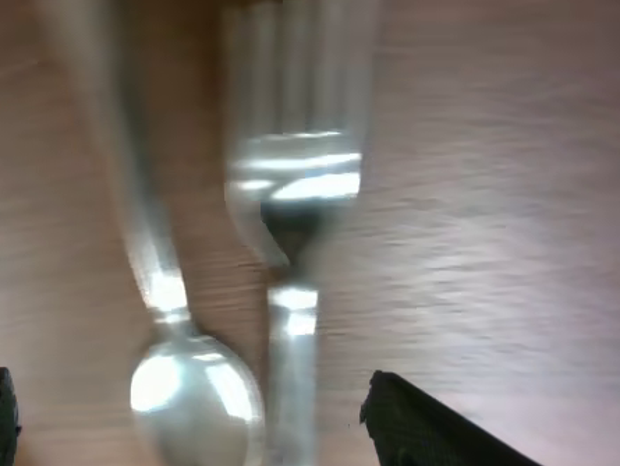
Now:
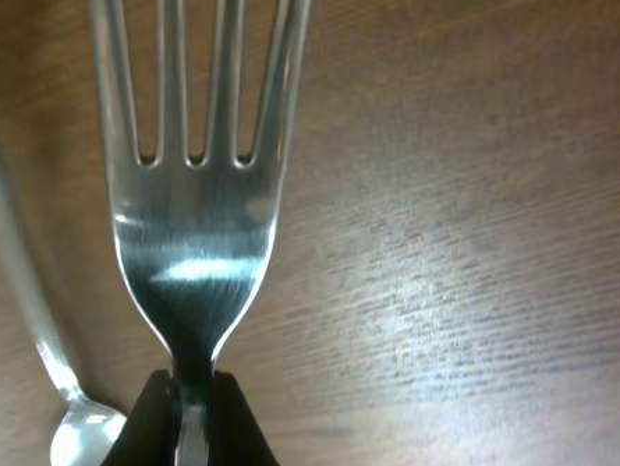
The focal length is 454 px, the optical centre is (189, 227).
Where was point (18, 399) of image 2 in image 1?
[91, 321]
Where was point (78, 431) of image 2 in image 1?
[158, 367]
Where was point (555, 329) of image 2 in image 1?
out of view
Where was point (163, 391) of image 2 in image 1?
on the gripper
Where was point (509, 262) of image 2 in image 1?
out of view
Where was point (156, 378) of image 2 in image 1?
on the gripper
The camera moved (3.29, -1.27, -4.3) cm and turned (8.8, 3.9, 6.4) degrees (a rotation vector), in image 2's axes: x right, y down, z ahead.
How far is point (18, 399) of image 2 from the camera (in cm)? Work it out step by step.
Match in image 1: (91, 321)
Lens distortion: small
Without the rotation = (91, 321) rotated by (-8.8, -3.9, -6.4) degrees = (69, 412)
Disparity in x = 69 − 18 = 51 px
Pixels from centre = 69 − 189 = -120 px
Depth = (focal length × move right − pixels from centre × move ahead) ÷ disparity = (454 × 3.29 − (-120) × (-4.3)) ÷ 51 = (1493.66 − 516) ÷ 51 = 977.66 ÷ 51 = 19.2 cm
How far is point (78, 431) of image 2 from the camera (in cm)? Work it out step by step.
Match in image 1: (158, 367)
Lens distortion: small
Without the rotation = (158, 367) rotated by (-8.8, -3.9, -6.4) degrees = (145, 453)
Disparity in x = 145 − 78 = 67 px
Pixels from centre = 145 − 189 = -44 px
Depth = (focal length × move right − pixels from centre × move ahead) ÷ disparity = (454 × 3.29 − (-44) × (-4.3)) ÷ 67 = (1493.66 − 189.2) ÷ 67 = 1304.46 ÷ 67 = 19.5 cm
